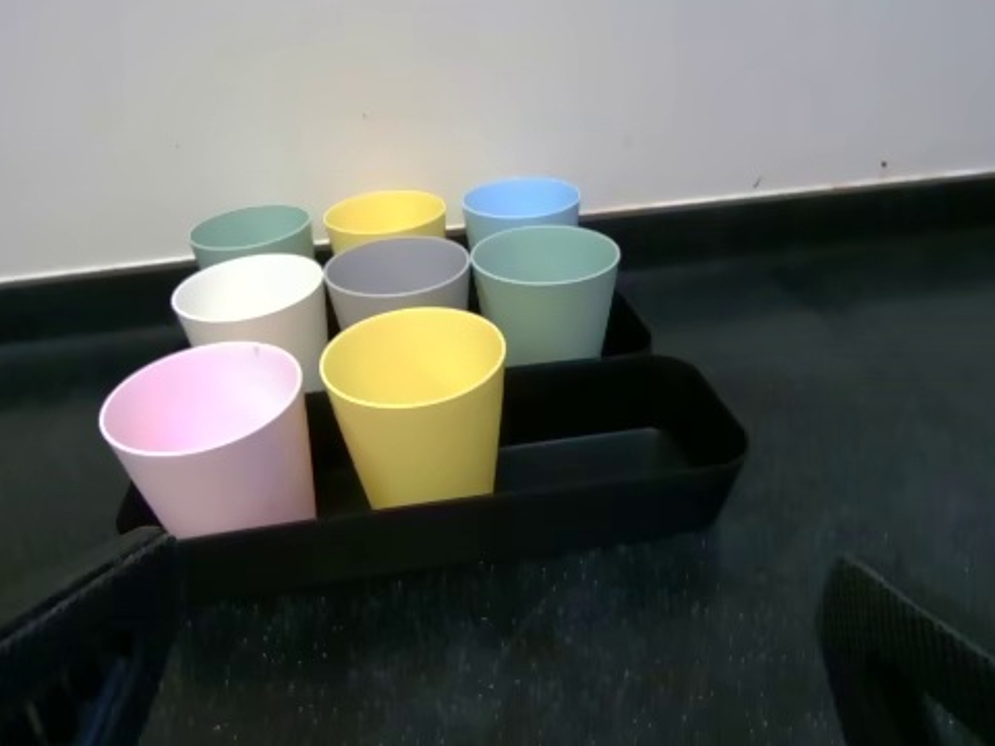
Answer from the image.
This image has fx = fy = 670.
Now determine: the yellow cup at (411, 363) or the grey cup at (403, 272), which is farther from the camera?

grey cup

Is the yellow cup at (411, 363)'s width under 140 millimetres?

Yes.

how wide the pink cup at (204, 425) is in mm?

67

